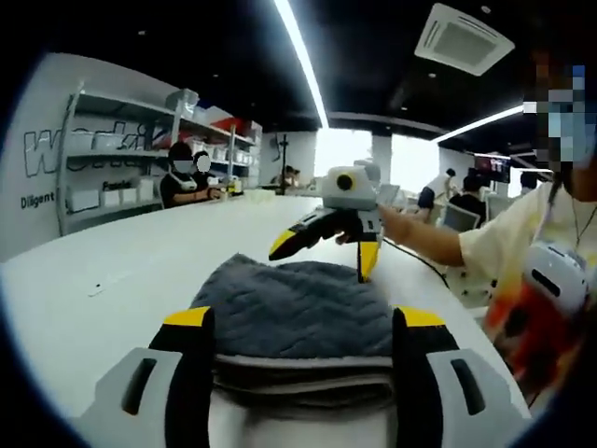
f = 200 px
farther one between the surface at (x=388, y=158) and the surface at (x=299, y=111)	the surface at (x=388, y=158)
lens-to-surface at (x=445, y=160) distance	4.85 m
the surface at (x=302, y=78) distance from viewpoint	2.90 m
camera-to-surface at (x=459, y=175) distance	4.78 m
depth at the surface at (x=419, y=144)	5.04 m
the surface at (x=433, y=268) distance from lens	0.35 m
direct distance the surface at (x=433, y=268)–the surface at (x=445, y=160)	6.56 m
